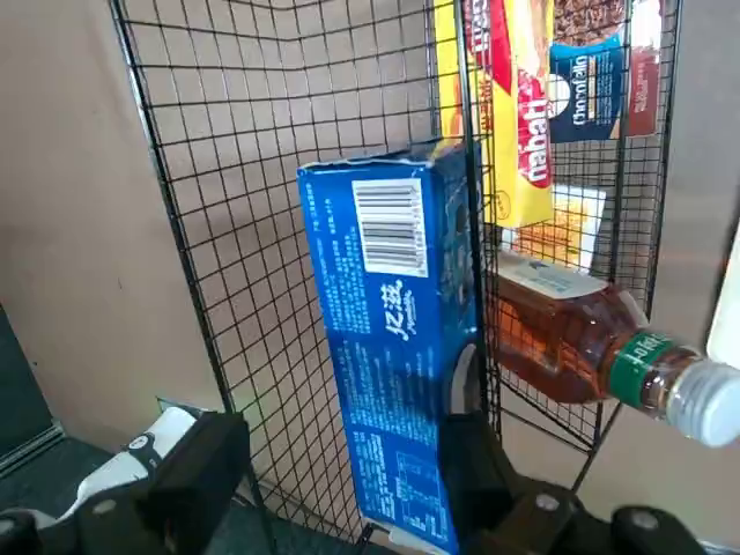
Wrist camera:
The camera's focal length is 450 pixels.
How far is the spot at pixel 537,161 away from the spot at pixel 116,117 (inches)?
30.4 in.
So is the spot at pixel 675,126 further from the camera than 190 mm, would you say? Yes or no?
Yes.
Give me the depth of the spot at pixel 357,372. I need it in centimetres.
16.8 cm.
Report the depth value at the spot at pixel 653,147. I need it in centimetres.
45.2 cm.
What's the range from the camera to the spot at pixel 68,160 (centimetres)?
88.8 cm.
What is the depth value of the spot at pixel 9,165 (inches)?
39.0 in.
